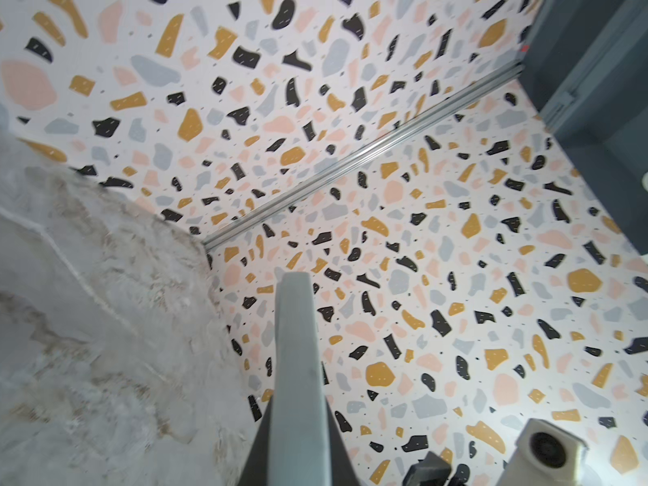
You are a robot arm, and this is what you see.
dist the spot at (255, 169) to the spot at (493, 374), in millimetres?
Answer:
699 millimetres
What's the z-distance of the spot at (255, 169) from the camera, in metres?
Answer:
0.648 metres
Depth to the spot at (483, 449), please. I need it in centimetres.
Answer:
60.3 centimetres
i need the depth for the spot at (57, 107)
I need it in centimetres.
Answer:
35.0 centimetres
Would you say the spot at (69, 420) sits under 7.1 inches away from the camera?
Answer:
no
